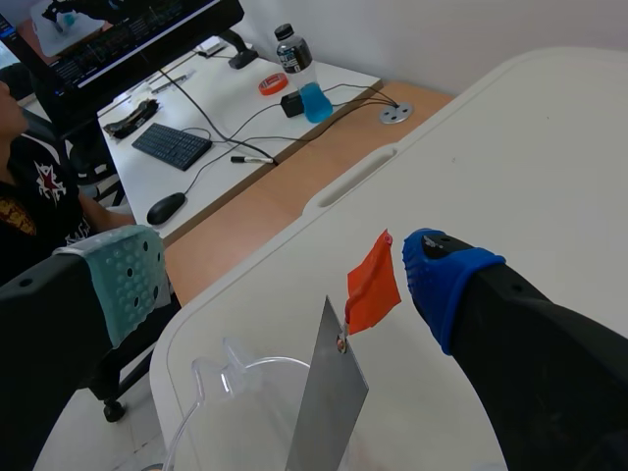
What's the span of the blue solution located at (317, 105) along its longest direction?
Options: 85.8 cm | 39.8 cm | 18.5 cm | 8.6 cm
8.6 cm
Does a 2.6 cm opening suffice to grasp the blue solution located at (317, 105) across its width?
Options: Yes | No
No
how far apart the blue solution located at (317, 105) and the metal plate located at (391, 115)
Options: 3.7 cm | 8.2 cm | 17.9 cm | 1.7 cm
17.9 cm
